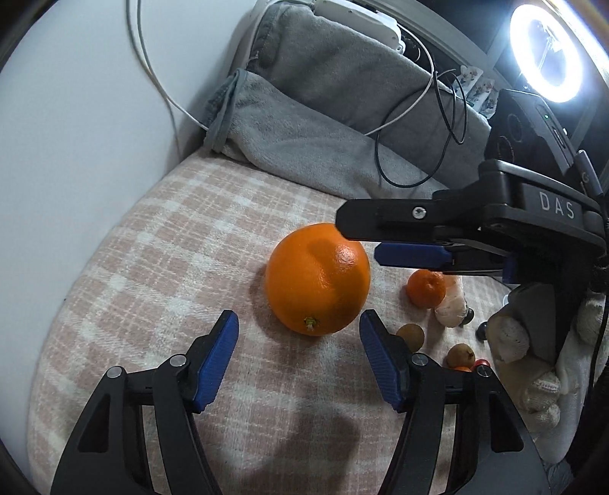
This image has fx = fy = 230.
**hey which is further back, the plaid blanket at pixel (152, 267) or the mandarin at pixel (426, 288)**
mandarin

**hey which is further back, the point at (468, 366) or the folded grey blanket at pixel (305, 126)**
folded grey blanket at pixel (305, 126)

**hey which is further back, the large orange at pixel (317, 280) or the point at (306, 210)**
point at (306, 210)

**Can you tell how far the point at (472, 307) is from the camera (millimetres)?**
251

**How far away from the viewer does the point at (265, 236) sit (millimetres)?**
189

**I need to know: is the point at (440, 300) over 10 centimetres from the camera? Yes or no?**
Yes.

